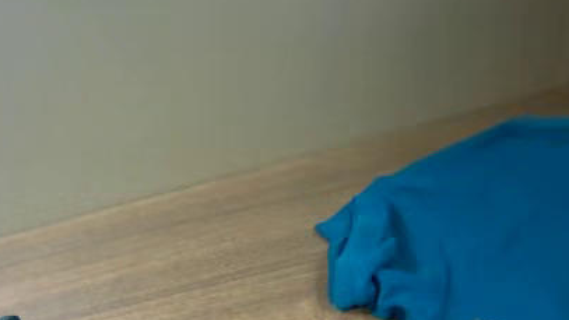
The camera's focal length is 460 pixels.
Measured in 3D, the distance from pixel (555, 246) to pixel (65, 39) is 53.8 cm.
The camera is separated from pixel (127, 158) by 59.4 cm.
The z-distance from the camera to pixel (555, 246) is 36.9 cm.
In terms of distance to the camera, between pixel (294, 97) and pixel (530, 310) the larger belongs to pixel (294, 97).
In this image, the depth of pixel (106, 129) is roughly 57.2 cm.
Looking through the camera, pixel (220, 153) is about 61.6 cm away.
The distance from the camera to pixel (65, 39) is 51.9 cm.
